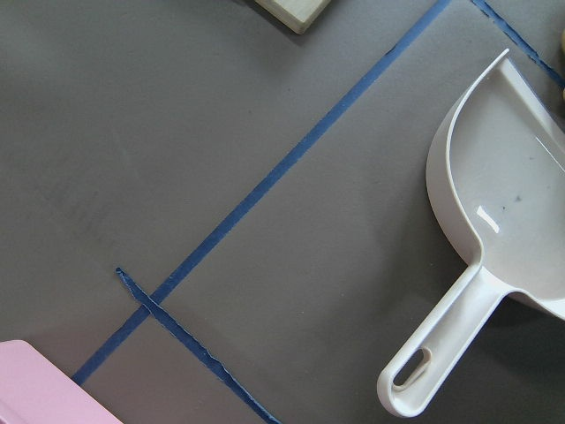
Judging by eye, the spot at (548,273) is thirty-six centimetres from the camera.
The distance from the spot at (552,160) to the spot at (132,372) is forty centimetres.
Measured point to point, the spot at (518,114) and the spot at (551,214) are nine centimetres apart.
Of the two, the spot at (552,160) and the spot at (132,372), the one nearest the camera is the spot at (132,372).
Comparing the spot at (92,307) with the spot at (551,214), the object at greater depth is the spot at (551,214).
